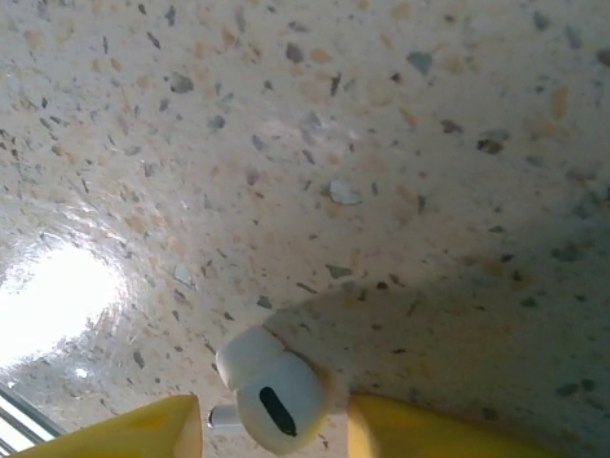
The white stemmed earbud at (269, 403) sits 87 millimeters from the camera.
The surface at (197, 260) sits 94 millimeters from the camera.
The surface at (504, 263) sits 66 millimeters from the camera.
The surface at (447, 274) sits 71 millimeters from the camera.
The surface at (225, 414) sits 103 millimeters from the camera.
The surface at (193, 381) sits 113 millimeters from the camera.
